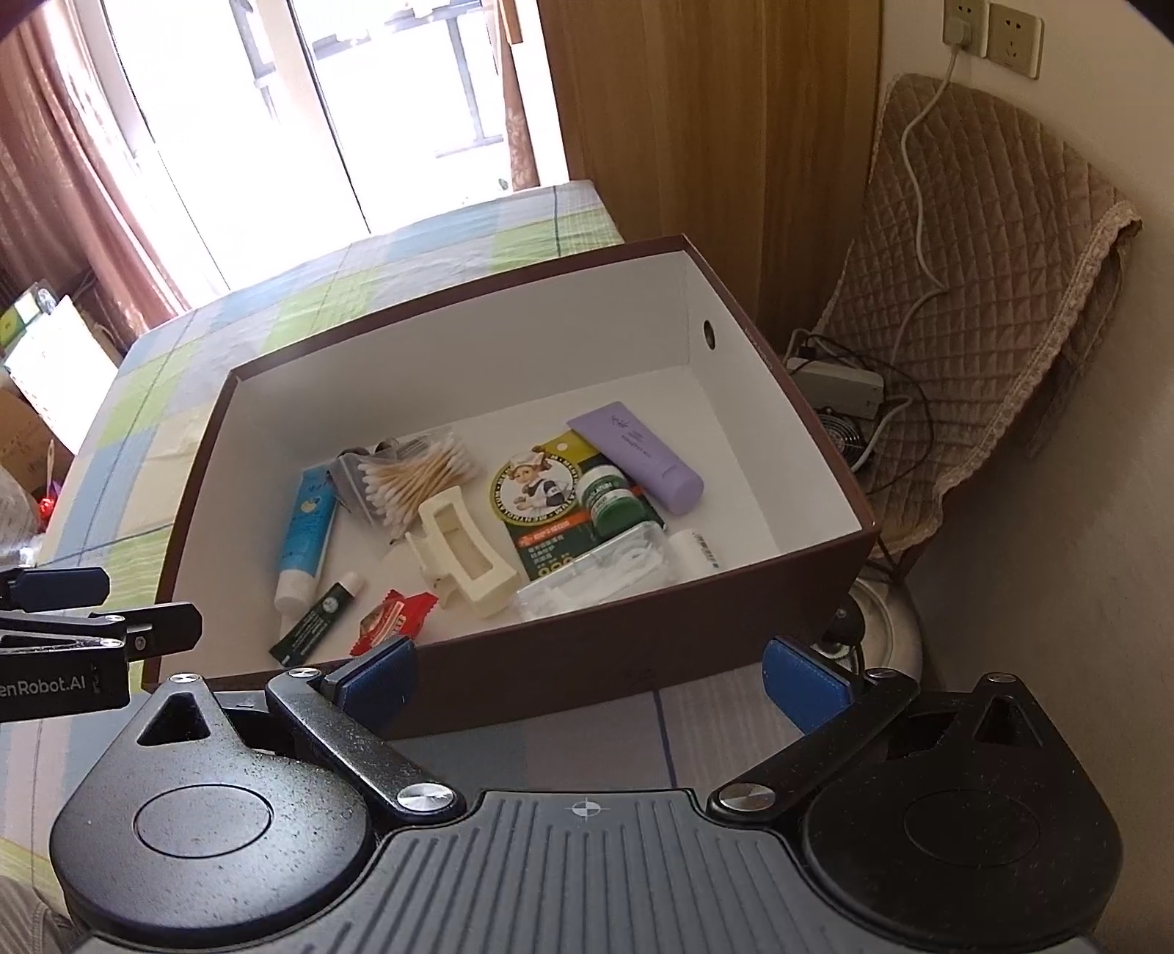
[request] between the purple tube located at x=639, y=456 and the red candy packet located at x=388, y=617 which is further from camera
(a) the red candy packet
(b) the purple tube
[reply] b
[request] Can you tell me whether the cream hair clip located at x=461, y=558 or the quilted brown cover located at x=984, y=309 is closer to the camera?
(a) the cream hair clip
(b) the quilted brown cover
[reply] a
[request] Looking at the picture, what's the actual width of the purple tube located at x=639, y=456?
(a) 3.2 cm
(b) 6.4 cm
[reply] a
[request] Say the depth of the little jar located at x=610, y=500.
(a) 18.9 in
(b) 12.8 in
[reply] b
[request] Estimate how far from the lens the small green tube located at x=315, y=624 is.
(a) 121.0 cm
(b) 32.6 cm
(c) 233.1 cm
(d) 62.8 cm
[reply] b
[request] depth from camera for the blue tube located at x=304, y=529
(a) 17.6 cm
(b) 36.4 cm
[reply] b
